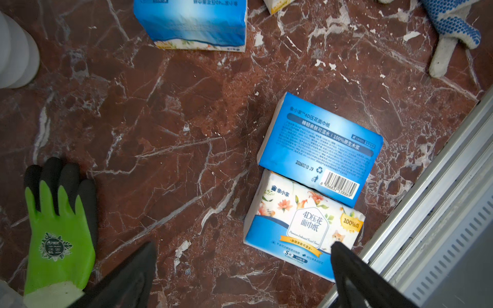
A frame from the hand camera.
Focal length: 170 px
1. Can you tell me the distance from the gripper's fingers to the barcode pack at pixel (319, 151)?
[A] 15.0 centimetres
[B] 7.5 centimetres
[C] 30.2 centimetres
A
2. How much space is there between your fingertips and the green glove at pixel (60, 198)?
[A] 64.5 centimetres
[B] 31.4 centimetres
B
